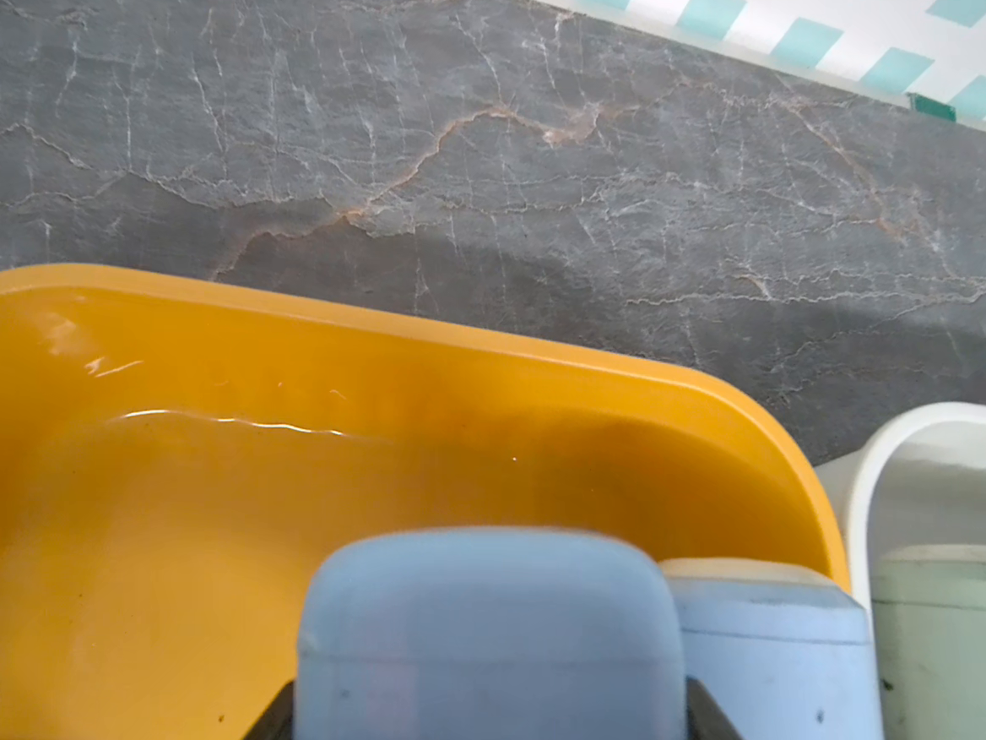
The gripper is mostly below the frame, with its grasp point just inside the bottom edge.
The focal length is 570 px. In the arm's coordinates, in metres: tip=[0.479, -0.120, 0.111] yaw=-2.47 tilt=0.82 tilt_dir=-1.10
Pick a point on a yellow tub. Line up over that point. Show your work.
Yellow tub: pixel (61, 488)
Going straight down, the gripper lands at: (418, 664)
Offset right in the image ≈ -0.112 m
Offset up in the image ≈ 0.048 m
Image right, in the arm's axes = (cos(yaw), sin(yaw)) = (cos(-2.47), sin(-2.47)) = (-0.783, -0.622)
Image up, in the arm's axes = (-sin(yaw), cos(yaw)) = (0.622, -0.783)
Move = offset right · image right + offset up · image up = -0.112 · (-0.783, -0.622) + 0.048 · (0.622, -0.783) = (0.118, 0.032) m
New position = tip + move = (0.479, -0.120) + (0.118, 0.032) = (0.597, -0.088) m
Distance to move = √(0.118² + 0.032²) = 0.122 m
Already lined up (within 0.02 m)? 0.122 ≥ 0.02, so no
